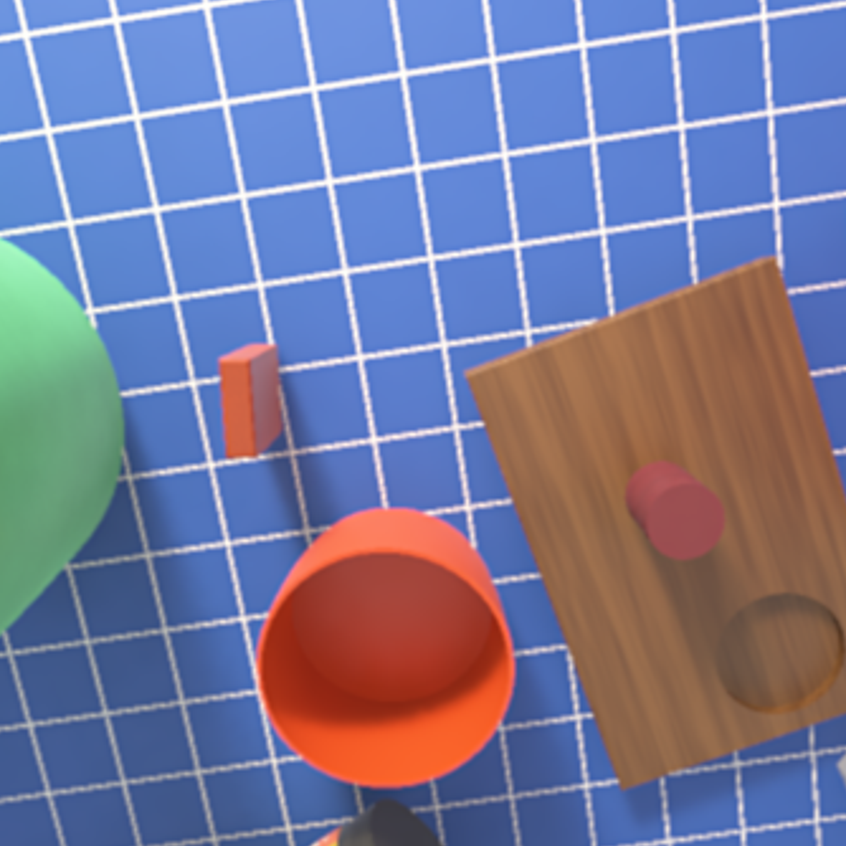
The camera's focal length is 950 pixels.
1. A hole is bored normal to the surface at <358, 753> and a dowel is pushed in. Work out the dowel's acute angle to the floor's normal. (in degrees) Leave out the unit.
89
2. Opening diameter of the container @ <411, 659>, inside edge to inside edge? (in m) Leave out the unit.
0.076
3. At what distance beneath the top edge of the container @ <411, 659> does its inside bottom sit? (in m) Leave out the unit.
0.052
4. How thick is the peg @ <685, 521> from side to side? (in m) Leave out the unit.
0.024
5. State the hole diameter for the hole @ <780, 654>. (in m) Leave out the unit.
0.046
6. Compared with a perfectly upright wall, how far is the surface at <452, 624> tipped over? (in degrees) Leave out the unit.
90
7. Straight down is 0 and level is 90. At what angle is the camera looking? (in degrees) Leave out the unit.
9
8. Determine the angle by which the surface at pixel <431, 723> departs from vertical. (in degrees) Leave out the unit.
3
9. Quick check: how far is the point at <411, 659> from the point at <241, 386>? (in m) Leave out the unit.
0.125
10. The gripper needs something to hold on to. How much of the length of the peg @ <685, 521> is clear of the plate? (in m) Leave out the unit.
0.033
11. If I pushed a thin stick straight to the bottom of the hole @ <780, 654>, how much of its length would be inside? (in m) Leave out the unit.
0.006
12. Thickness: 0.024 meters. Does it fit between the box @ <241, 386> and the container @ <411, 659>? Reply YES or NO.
YES
